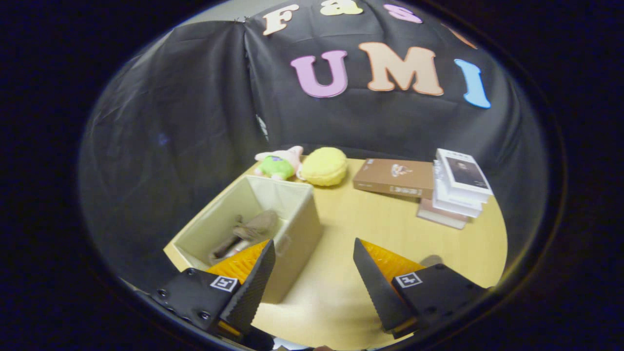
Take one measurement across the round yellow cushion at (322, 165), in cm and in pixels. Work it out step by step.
True size ~ 15.4 cm
Edges: (303, 163), (346, 169)
Size in the image = sqrt((346 - 303)**2 + (169 - 163)**2) = 43 px
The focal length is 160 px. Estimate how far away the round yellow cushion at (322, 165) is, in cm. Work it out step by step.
Depth = focal length * true size / size in the image = 160 * 15.4 / 43 = 57.3 cm
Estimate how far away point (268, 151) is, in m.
1.11
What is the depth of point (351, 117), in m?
0.76
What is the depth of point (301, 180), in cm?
62.2
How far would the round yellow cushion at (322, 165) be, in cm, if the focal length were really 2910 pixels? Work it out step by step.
Depth = focal length * true size / size in the image = 2910 * 15.4 / 43 = 1042.2 cm
